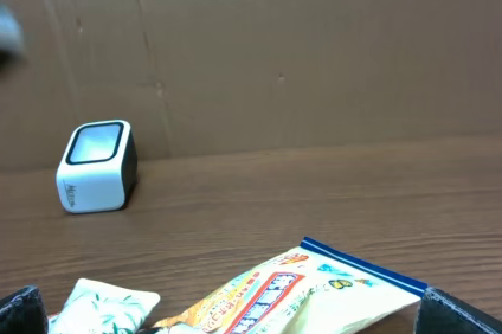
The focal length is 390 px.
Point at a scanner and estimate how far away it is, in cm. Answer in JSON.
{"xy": [97, 166], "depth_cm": 50.1}
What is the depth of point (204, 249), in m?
0.415
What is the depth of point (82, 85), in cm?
62.0
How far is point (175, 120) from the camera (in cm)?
63.1
